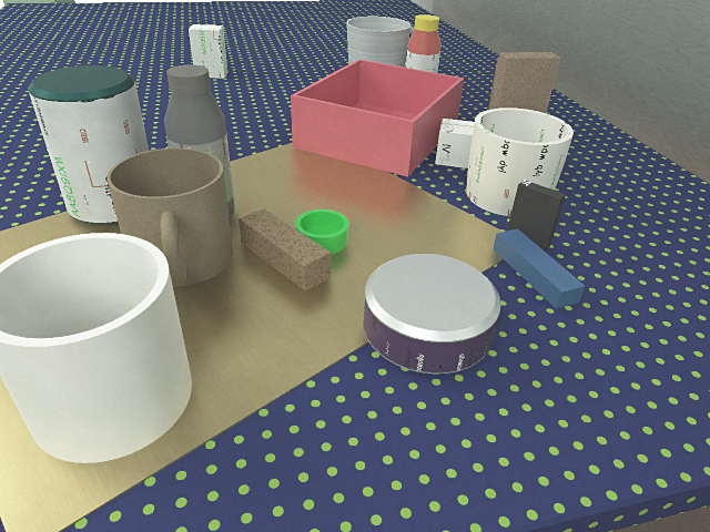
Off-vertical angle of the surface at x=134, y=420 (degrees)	0
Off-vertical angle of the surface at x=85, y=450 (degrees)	0
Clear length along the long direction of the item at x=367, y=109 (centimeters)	14.8
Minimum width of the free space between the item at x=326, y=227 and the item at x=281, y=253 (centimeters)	0.6
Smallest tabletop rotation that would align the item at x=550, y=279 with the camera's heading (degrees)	24
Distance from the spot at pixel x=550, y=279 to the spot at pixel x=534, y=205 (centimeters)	7.0
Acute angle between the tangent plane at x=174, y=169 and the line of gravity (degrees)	0
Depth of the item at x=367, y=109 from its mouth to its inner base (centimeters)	5.2
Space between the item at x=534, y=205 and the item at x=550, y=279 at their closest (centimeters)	0.4
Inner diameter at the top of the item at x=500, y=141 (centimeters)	7.5
